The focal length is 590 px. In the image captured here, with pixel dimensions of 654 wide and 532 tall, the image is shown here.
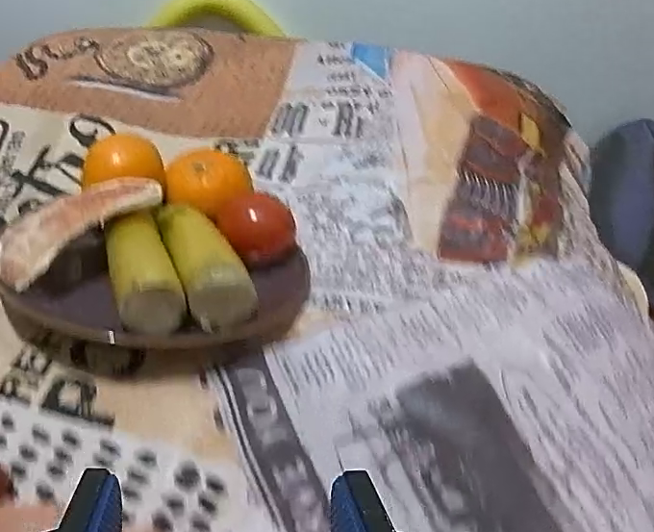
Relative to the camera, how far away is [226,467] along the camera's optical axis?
0.852 ft

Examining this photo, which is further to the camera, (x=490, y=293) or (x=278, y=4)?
(x=278, y=4)

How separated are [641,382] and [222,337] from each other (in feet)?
0.85

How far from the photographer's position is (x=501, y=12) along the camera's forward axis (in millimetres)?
1272

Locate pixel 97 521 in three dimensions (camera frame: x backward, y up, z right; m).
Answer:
(-0.089, -0.043, -0.038)

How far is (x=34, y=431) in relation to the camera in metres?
0.25

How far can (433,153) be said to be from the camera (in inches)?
18.99

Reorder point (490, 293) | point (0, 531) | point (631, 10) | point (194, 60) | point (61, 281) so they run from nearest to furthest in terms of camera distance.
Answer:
point (0, 531) → point (61, 281) → point (490, 293) → point (194, 60) → point (631, 10)

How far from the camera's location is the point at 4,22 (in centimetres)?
128.5

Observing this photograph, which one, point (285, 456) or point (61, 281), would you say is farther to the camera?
point (61, 281)

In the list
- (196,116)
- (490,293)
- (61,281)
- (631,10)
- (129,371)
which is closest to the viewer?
(129,371)

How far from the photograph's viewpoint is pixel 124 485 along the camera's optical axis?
0.24 meters

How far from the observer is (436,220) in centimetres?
43.2

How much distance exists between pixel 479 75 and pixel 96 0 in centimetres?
105.9

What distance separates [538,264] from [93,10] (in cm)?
129.3

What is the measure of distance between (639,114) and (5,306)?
153.9cm

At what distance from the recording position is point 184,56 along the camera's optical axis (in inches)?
24.73

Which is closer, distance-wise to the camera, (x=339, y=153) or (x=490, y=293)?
(x=490, y=293)

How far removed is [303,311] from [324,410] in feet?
0.22

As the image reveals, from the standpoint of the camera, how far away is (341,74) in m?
0.61

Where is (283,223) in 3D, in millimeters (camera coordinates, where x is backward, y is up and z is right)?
(-367, 26, -27)

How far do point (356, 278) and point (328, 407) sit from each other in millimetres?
103

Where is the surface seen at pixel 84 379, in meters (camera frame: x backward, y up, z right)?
(-0.282, -0.057, -0.123)
